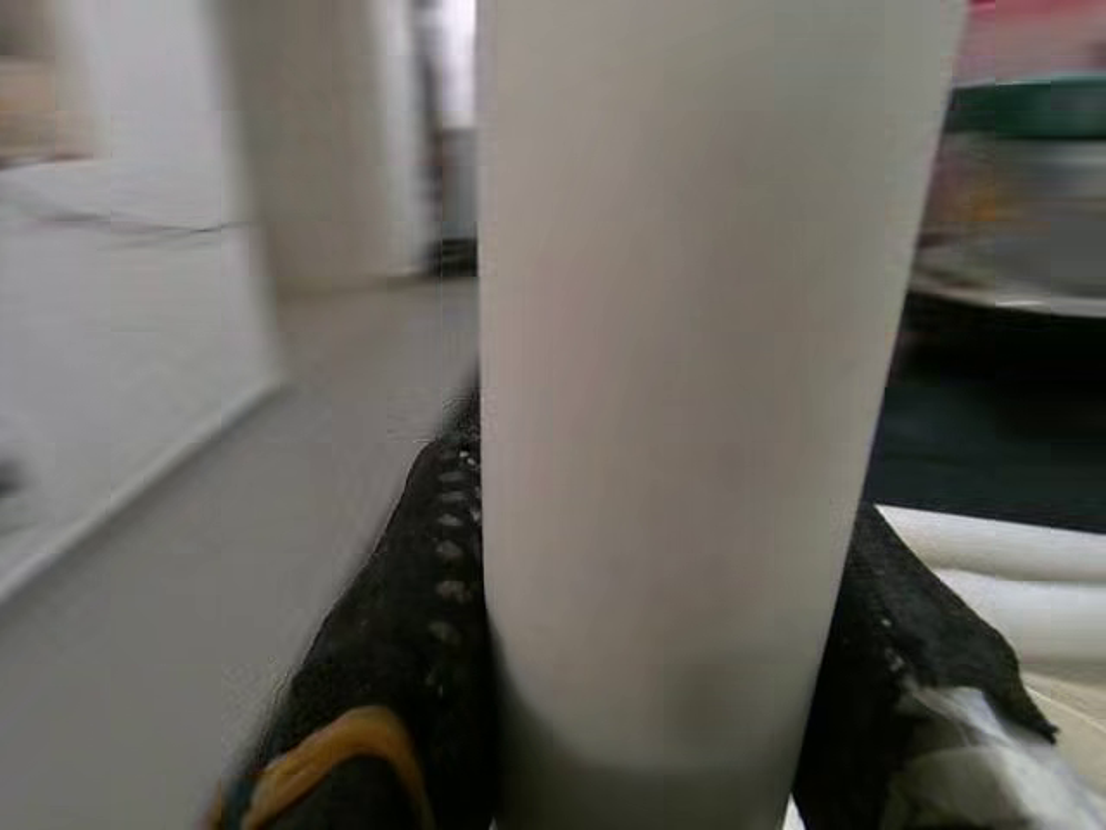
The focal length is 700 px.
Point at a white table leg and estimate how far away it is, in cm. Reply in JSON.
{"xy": [709, 346], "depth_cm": 5.0}
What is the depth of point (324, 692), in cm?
5.4
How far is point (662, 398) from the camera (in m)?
0.05
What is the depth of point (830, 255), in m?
0.05
